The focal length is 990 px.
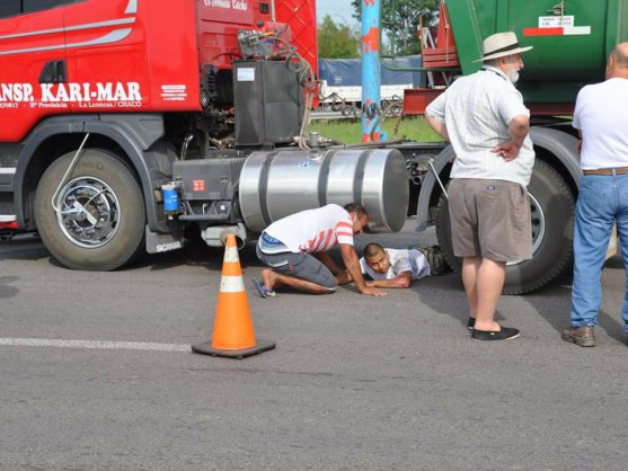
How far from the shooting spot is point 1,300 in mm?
7370

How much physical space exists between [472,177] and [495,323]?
0.89 meters

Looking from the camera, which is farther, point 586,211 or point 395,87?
point 395,87

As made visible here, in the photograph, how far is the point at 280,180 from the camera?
7778 mm

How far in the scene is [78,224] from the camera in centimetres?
848

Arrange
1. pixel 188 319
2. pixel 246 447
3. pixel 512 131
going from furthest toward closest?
1. pixel 188 319
2. pixel 512 131
3. pixel 246 447

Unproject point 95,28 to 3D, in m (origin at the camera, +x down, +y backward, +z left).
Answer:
(-1.69, -8.08, 1.79)

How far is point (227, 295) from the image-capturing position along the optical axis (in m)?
5.63

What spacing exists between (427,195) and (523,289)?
986mm

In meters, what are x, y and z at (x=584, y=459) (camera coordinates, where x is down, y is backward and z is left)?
(0.91, -3.97, -1.10)

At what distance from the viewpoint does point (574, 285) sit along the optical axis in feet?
18.9

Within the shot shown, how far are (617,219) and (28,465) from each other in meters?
3.45

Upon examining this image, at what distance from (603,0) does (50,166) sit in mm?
4765

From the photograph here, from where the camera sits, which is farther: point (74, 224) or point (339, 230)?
point (74, 224)

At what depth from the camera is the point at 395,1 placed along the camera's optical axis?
296 inches

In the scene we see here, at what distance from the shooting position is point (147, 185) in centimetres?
809

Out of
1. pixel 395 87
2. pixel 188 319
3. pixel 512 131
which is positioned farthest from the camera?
pixel 395 87

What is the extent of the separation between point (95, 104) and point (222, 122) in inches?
44.1

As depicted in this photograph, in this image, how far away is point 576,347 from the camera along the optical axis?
566 cm

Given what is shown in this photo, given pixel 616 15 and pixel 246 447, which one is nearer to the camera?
pixel 246 447

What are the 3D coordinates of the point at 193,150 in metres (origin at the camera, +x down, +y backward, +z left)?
(-0.74, -8.61, 1.05)

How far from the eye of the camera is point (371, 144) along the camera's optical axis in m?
8.15

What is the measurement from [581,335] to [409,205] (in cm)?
261
